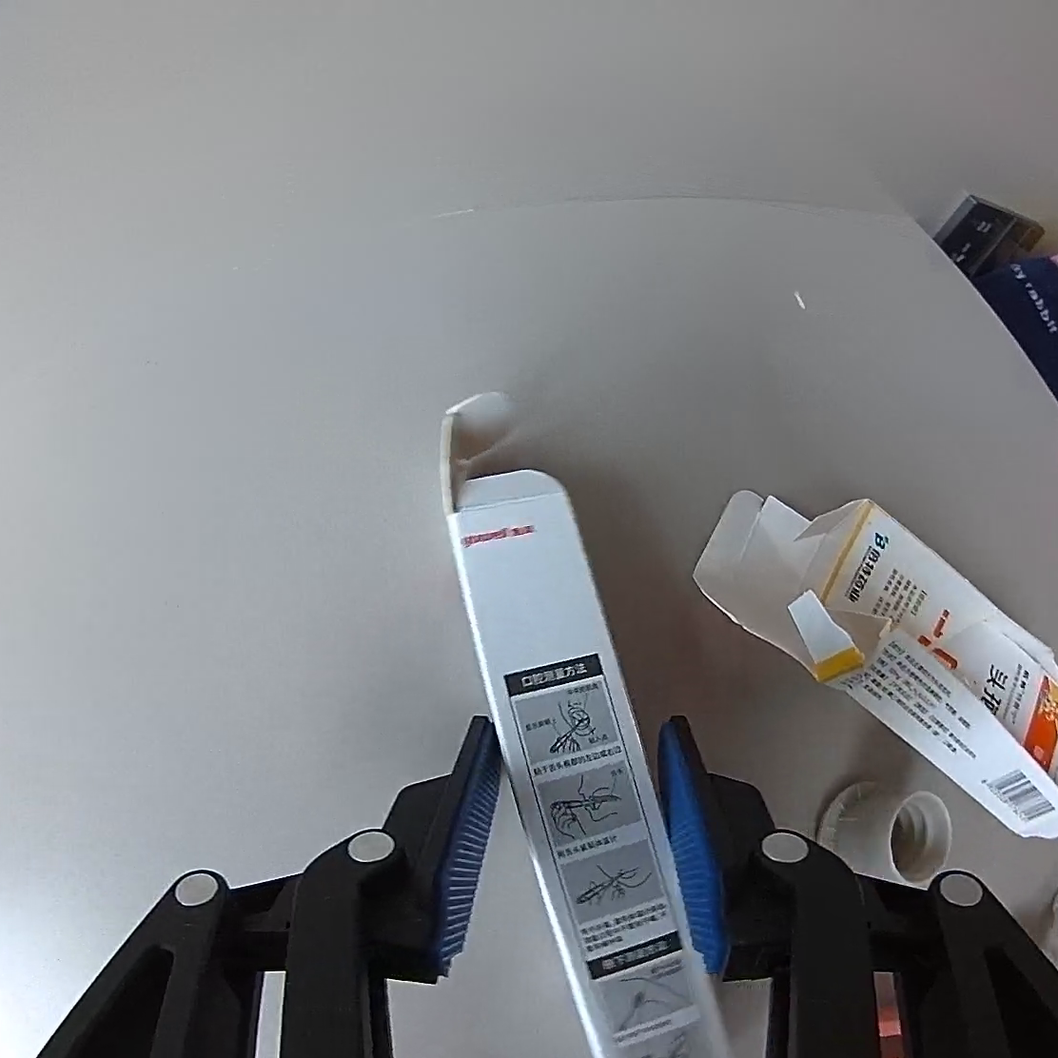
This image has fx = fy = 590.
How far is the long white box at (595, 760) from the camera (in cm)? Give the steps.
True size ≈ 2.6 cm
Edge pixels: (511, 785), (642, 747)
Size in the image = sqrt((642 - 511)^2 + (785 - 747)^2) = 136 px
Depth = focal length * true size / size in the image = 590 * 2.6 / 136 = 11.3 cm
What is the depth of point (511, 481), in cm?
12.3
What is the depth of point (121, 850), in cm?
9.8
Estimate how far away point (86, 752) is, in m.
0.10
